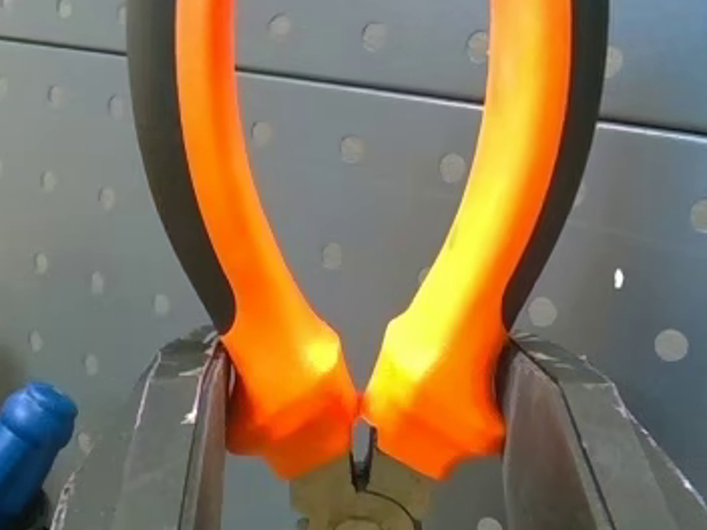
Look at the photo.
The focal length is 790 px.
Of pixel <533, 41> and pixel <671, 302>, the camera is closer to pixel <533, 41>.
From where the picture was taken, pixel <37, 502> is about 0.19 m away.
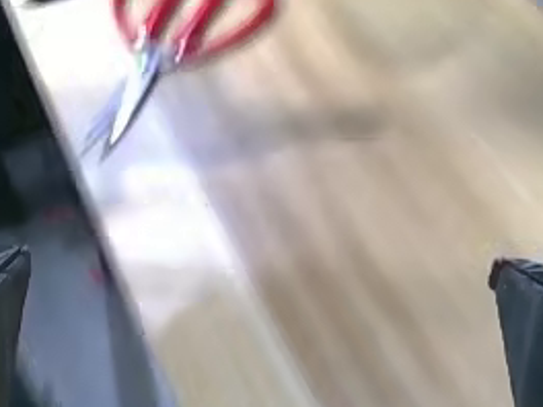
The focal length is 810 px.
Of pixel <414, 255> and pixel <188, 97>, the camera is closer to pixel <414, 255>.
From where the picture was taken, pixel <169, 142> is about 0.42 m away.
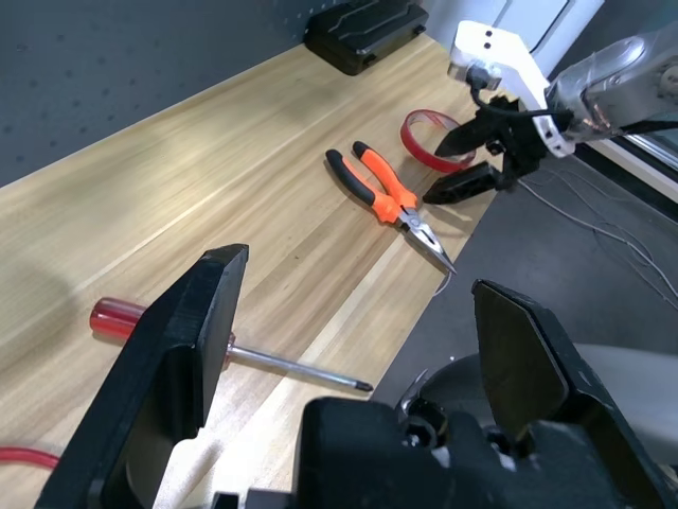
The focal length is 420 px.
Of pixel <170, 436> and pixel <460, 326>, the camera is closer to pixel <170, 436>.
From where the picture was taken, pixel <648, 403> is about 0.33 m away.
